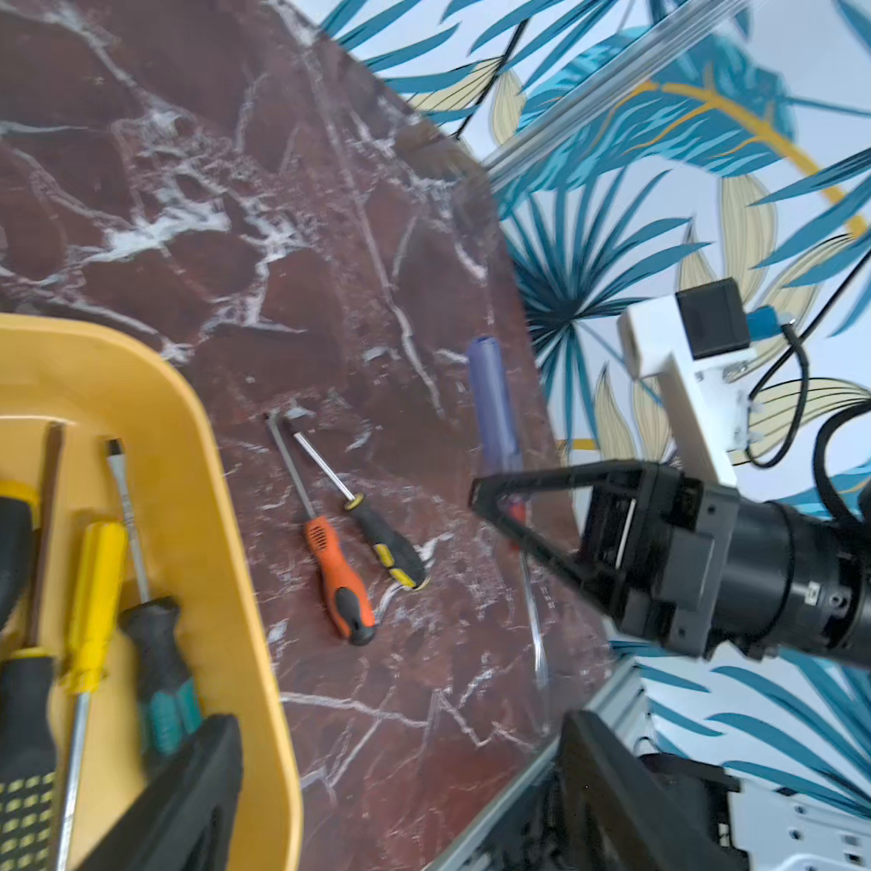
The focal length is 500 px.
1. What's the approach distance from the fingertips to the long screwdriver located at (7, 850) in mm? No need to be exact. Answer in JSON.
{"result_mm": 33}
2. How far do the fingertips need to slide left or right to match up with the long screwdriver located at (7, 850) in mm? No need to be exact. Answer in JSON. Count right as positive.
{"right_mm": -134}
